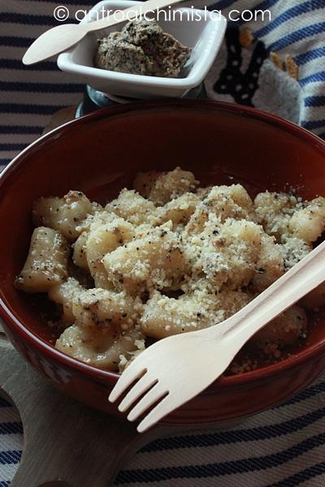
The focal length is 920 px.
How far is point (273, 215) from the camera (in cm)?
41.1
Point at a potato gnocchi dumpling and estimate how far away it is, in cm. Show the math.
Pixel: (44, 261)
Edge pixels: (32, 291), (55, 231)
Size in the image = √((55 − 32)² + (291 − 231)²) = 64 px
Actual size ≈ 2.7 cm
Distance from the camera = focal length × actual size ÷ size in the image = 920 × 2.7 ÷ 64 = 38.8 cm
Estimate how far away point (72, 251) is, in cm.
40.1
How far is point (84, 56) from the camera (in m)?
0.450
